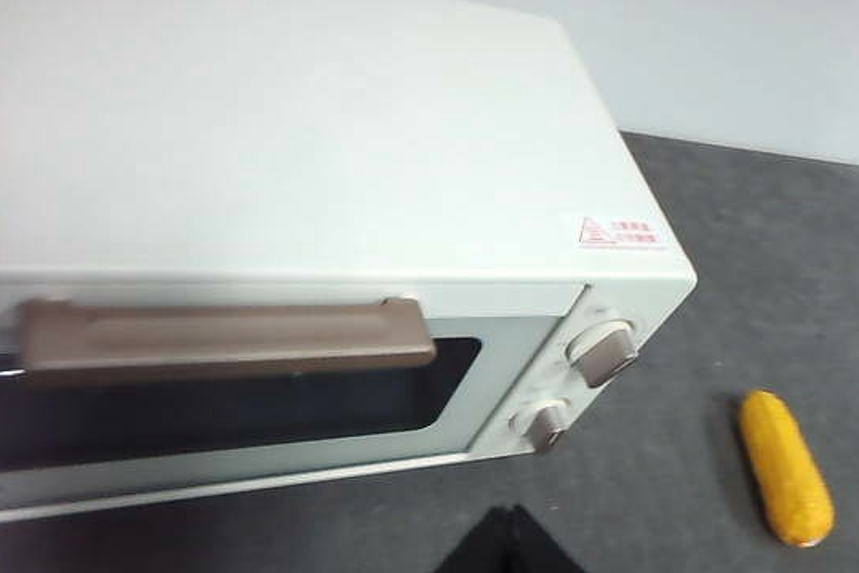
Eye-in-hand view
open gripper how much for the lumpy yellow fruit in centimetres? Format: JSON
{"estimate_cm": 4.7}
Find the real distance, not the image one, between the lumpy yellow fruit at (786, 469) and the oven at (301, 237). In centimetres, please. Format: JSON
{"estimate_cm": 41.6}
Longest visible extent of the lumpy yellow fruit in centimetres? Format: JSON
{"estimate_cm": 13.4}
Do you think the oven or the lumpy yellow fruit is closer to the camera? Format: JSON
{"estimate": "oven"}
